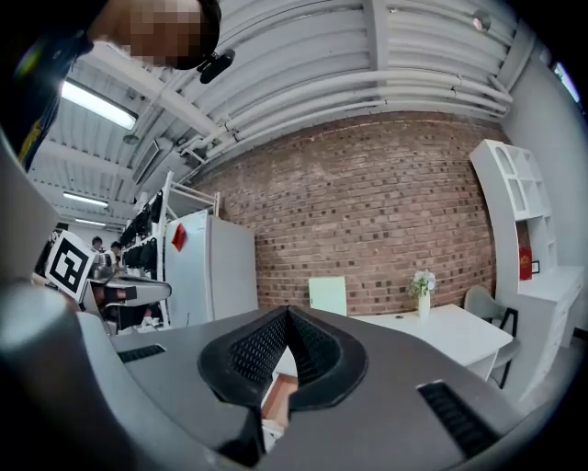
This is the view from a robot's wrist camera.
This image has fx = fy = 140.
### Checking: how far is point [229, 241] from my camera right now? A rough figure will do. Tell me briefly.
The depth is 903 mm.

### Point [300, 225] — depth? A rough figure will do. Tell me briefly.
I'd estimate 1143 mm.

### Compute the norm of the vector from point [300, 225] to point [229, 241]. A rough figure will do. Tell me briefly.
About 568 mm, straight-line.

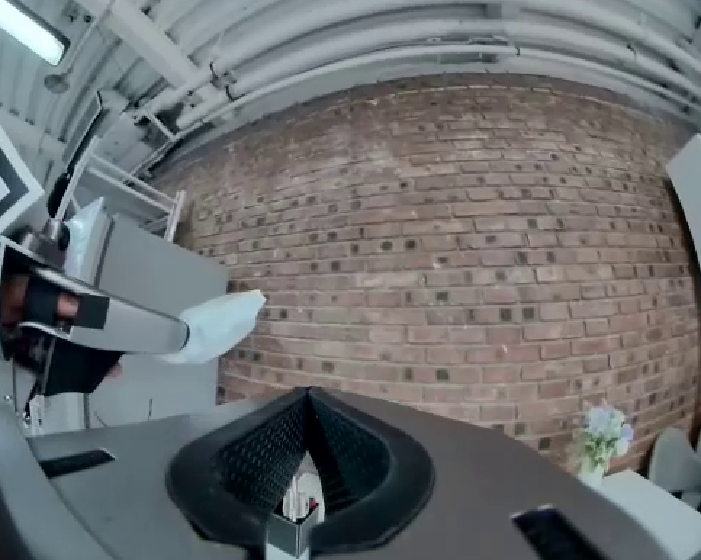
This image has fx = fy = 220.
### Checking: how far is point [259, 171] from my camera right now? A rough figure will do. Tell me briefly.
The depth is 989 mm.

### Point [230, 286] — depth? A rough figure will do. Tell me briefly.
I'd estimate 870 mm.

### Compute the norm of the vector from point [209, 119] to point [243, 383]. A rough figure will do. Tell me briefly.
About 1484 mm, straight-line.

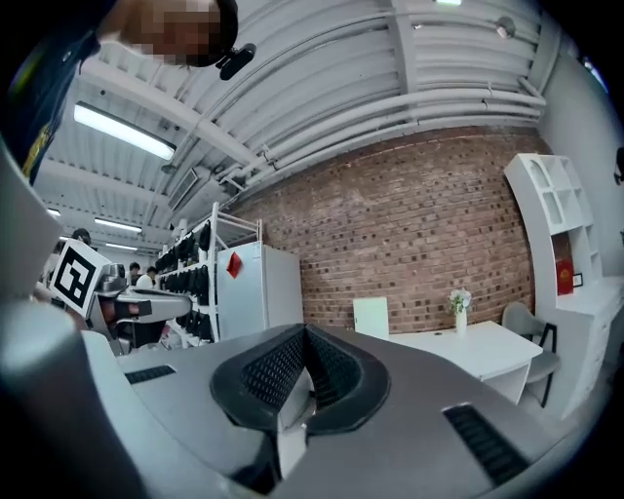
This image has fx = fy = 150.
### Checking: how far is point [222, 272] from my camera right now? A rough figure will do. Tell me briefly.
The depth is 1063 mm.

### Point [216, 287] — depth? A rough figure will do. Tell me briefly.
I'd estimate 1090 mm.

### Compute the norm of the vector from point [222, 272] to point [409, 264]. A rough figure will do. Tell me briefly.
About 1453 mm, straight-line.

